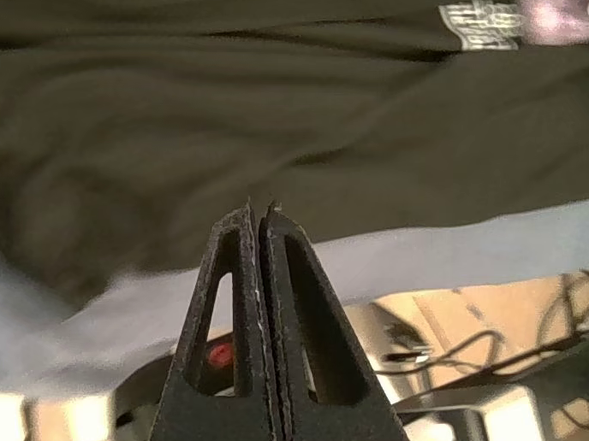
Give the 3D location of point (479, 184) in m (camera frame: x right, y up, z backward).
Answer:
(0.118, 0.023, -0.387)

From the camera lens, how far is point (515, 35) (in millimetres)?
393

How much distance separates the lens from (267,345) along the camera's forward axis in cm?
9.0

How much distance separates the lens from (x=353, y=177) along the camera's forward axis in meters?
0.330

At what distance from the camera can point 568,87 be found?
416mm

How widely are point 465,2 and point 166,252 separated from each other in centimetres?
24.6

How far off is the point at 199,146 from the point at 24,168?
0.085 meters

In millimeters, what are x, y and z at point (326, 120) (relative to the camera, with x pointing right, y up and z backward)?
(16, 56, -320)

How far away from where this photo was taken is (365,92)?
1.091 feet

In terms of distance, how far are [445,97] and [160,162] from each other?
190 millimetres

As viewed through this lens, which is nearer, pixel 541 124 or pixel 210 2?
pixel 210 2

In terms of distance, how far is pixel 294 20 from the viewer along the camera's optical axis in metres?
0.312

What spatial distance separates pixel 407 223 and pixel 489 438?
0.778ft

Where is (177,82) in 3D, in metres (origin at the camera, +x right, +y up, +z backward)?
(-0.059, 0.069, -0.275)

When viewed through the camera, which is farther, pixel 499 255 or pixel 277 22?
pixel 499 255

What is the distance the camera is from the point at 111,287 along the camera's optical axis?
267 mm

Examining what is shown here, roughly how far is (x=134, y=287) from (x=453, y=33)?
0.824 feet

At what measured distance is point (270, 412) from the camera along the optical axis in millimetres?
80

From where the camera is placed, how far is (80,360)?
27.3 cm

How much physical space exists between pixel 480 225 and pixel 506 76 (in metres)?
0.098

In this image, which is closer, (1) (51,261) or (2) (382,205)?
(1) (51,261)
